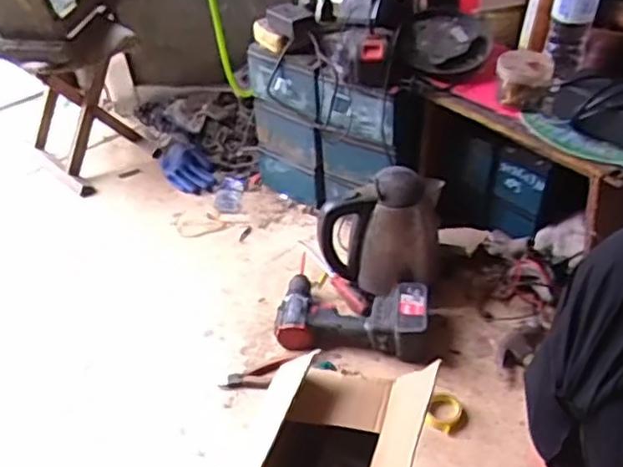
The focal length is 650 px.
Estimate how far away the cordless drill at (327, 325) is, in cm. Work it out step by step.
Edges: (277, 309), (428, 324)
Physical size ≈ 25.0 cm
Apparent size = √((428 - 277)² + (324 - 309)²) = 152 px
Depth = focal length × physical size / apparent size = 650 × 25.0 / 152 = 106.9 cm
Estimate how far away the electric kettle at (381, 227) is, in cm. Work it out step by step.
Edges: (384, 168), (384, 296)
Physical size ≈ 21.3 cm
Apparent size = 296 - 168 = 128 px
Depth = focal length × physical size / apparent size = 650 × 21.3 / 128 = 108.2 cm
